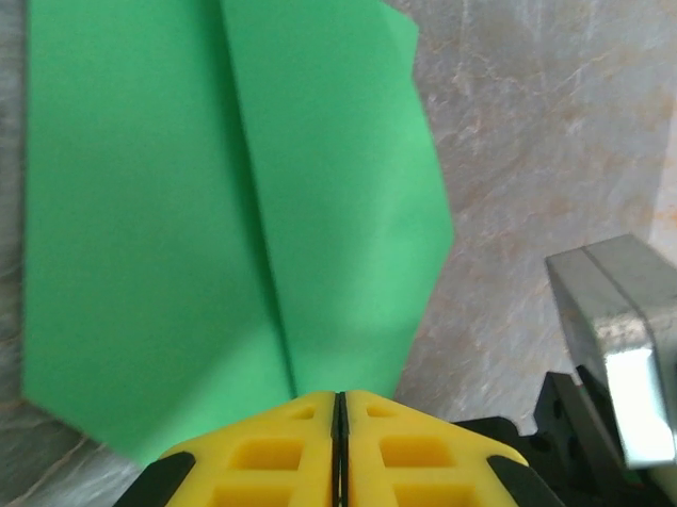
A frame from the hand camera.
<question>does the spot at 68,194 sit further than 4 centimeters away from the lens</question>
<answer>yes</answer>
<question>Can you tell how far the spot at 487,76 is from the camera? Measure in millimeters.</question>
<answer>173 millimeters</answer>
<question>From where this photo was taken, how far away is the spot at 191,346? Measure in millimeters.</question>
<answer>97 millimeters</answer>
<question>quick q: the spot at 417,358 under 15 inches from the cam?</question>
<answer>yes</answer>
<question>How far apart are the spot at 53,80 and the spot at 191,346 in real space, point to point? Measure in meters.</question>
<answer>0.059 meters</answer>
